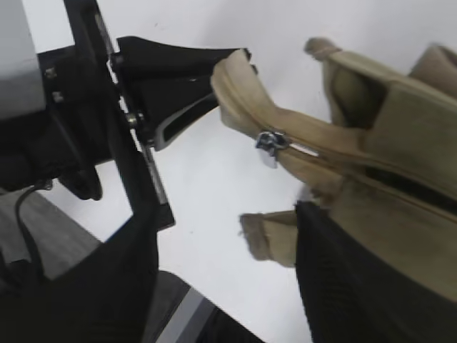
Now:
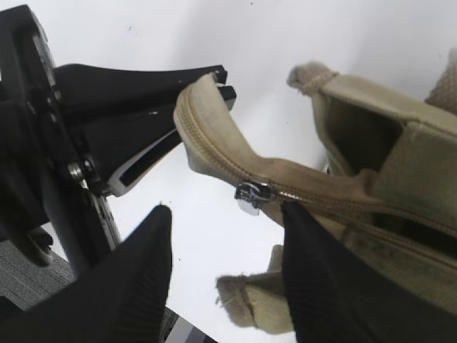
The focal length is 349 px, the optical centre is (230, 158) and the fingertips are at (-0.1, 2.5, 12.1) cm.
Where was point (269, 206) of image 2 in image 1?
[283, 157]
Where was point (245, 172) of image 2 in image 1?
[266, 124]
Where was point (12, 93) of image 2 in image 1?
[84, 53]
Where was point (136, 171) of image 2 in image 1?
[175, 127]
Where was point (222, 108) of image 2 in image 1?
[251, 73]
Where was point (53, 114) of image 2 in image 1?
[114, 73]
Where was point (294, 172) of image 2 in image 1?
[305, 124]
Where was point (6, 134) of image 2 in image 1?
[87, 81]
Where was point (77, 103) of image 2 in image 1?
[136, 66]
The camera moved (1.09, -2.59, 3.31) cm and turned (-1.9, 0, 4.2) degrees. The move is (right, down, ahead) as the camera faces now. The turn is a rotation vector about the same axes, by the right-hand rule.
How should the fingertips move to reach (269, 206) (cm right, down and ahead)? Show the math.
In image 1: (283, 157)
Lens distortion: small
With the camera's turn undone = (283, 157) rotated by (1.9, 0, -4.2) degrees = (282, 142)
Parallax in y = 142 - 206 = -64 px
Pixels from centre = 142 - 158 = -16 px
Depth = (focal length × move down - pixels from centre × move ahead) / parallax = (349 × (-2.59) - (-16) × 3.31) / (-64) = (-903.91 - (-52.96)) / (-64) = -850.95 / (-64) = 13.3 cm
Right of the camera = (x - centre x) × depth / focal length = (269 - 230) × 13.3 / 349 = 1.5 cm
Down from the camera = (y - centre y) × depth / focal length = (206 - 158) × 13.3 / 349 = 1.8 cm
From the fingertips = (right, down, depth) - fingertips = (1.5, 1.8, 13.3) - (-0.1, 2.5, 12.1) = (1.6, -0.7, 1.2) cm
If I closed now, would that point be between the fingertips? maybe
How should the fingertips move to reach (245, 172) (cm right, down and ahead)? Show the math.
In image 1: (266, 124)
Lens distortion: small
With the camera's turn undone = (266, 124) rotated by (1.9, 0, -4.2) degrees = (263, 110)
Parallax in y = 110 - 172 = -62 px
Pixels from centre = 110 - 158 = -48 px
Depth = (focal length × move down - pixels from centre × move ahead) / parallax = (349 × (-2.59) - (-48) × 3.31) / (-62) = (-903.91 - (-158.88)) / (-62) = -745.03 / (-62) = 12.0 cm
Right of the camera = (x - centre x) × depth / focal length = (245 - 230) × 12.0 / 349 = 0.5 cm
Down from the camera = (y - centre y) × depth / focal length = (172 - 158) × 12.0 / 349 = 0.5 cm
From the fingertips = (right, down, depth) - fingertips = (0.5, 0.5, 12.0) - (-0.1, 2.5, 12.1) = (0.6, -2.0, -0.1) cm
If I closed now, would that point be between the fingertips? no
